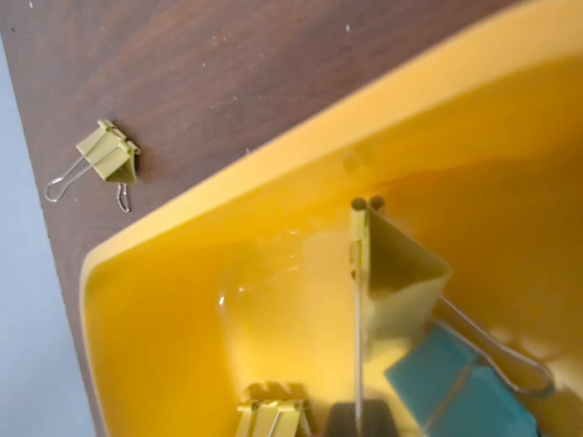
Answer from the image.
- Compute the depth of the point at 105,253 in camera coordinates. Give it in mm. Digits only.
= 153
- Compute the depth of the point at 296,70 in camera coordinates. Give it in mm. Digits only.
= 150
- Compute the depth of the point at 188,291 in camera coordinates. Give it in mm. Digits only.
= 200
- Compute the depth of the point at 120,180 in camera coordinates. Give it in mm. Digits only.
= 283
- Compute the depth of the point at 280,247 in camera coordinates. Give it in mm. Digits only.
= 171
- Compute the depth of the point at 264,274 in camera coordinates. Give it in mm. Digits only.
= 183
